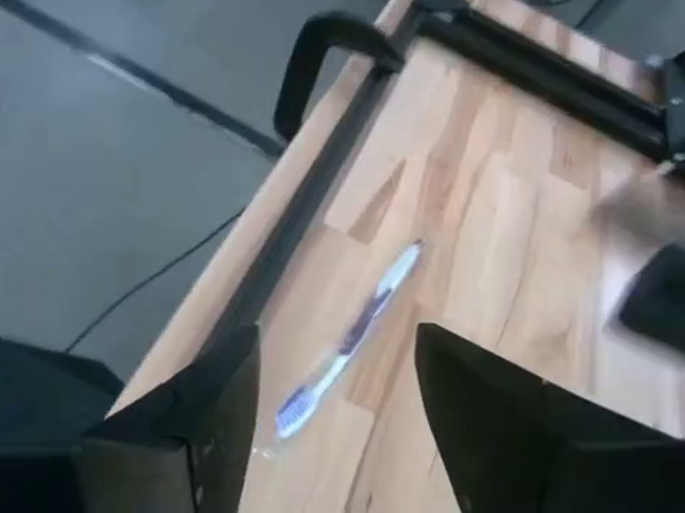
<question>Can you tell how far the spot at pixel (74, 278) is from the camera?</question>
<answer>1.091 m</answer>
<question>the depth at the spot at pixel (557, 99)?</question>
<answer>0.537 m</answer>
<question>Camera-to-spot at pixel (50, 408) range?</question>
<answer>0.515 m</answer>
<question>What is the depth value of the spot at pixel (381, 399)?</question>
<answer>0.301 m</answer>
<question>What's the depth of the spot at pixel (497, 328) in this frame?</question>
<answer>0.361 m</answer>
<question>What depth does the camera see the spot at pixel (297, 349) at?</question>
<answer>0.298 m</answer>
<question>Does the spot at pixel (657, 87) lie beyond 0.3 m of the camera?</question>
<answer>Yep</answer>
